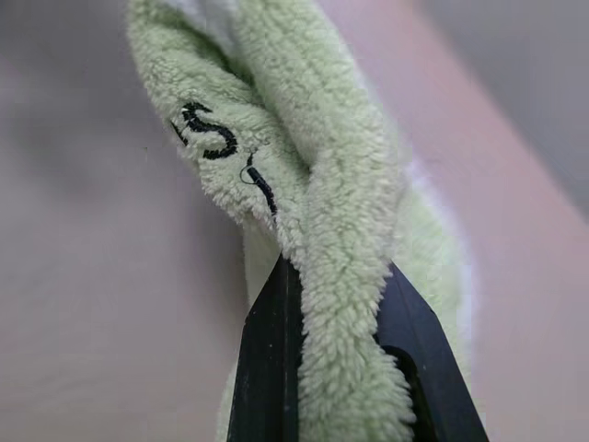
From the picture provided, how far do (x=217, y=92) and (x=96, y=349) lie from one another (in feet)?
0.388

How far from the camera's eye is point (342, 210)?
0.067 meters

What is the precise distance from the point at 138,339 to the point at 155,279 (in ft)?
0.091

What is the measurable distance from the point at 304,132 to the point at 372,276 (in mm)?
34

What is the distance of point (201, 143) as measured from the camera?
0.273 feet

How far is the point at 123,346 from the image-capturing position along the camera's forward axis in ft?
0.496

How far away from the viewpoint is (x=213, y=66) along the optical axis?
90mm

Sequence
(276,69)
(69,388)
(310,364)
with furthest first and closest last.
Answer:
(69,388) > (276,69) > (310,364)

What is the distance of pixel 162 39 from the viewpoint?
0.089 meters

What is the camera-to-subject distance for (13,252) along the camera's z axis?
0.482ft

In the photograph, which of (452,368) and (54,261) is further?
(54,261)

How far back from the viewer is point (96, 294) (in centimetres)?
15.5

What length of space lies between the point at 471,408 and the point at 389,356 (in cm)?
1.4

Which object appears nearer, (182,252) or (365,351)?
(365,351)

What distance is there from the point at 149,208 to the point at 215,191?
11.8 centimetres

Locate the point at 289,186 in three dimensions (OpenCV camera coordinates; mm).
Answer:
(0, -7, 75)

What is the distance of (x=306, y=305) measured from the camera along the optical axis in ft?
0.204

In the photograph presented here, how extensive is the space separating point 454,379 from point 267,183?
0.049 metres

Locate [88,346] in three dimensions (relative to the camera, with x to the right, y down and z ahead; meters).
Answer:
(-0.081, 0.051, 0.145)

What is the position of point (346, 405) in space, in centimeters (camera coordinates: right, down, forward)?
(0.9, 2.9, 5.7)

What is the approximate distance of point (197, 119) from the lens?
8.5 centimetres

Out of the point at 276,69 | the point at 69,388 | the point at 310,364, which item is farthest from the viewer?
the point at 69,388

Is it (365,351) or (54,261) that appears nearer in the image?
(365,351)
